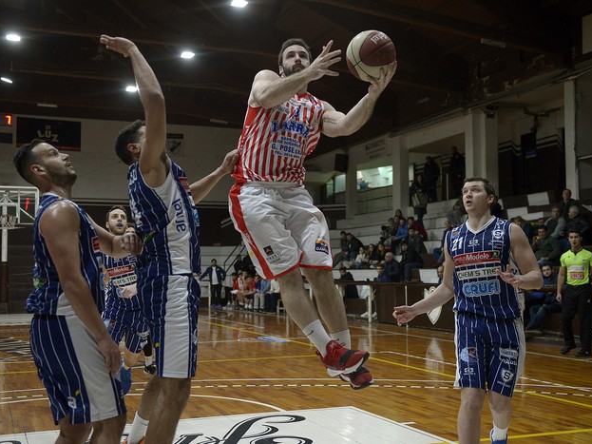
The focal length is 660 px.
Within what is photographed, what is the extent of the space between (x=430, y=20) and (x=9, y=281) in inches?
654

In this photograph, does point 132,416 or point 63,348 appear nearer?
point 63,348

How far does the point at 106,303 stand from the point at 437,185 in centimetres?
1809

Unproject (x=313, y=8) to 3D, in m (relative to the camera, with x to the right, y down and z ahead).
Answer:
(0.43, -5.42, 16.68)

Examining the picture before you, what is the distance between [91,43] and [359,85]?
9283mm

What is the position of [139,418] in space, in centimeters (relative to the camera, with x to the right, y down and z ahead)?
(-112, 141, 468)

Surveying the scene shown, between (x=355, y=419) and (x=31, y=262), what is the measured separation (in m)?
21.9

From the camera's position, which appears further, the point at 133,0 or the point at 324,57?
the point at 133,0

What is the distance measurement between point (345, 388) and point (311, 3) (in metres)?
11.5

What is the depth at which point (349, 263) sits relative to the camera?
20925 mm

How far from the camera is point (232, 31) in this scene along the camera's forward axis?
1814 cm

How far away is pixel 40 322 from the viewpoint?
3307 mm

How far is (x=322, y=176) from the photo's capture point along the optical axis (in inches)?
1134

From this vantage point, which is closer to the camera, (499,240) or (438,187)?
(499,240)

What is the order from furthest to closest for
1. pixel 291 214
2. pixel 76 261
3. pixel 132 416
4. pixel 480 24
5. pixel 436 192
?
pixel 436 192
pixel 480 24
pixel 132 416
pixel 291 214
pixel 76 261

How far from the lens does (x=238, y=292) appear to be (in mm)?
23014

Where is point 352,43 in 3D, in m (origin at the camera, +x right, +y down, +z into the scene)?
(0.35, -1.11, 4.09)

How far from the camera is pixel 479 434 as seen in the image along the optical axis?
14.4 ft

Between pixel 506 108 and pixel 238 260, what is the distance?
1085 centimetres

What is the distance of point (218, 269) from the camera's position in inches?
953

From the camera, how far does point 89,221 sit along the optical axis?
353 cm

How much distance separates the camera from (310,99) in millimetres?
4495

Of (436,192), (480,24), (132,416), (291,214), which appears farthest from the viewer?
(436,192)
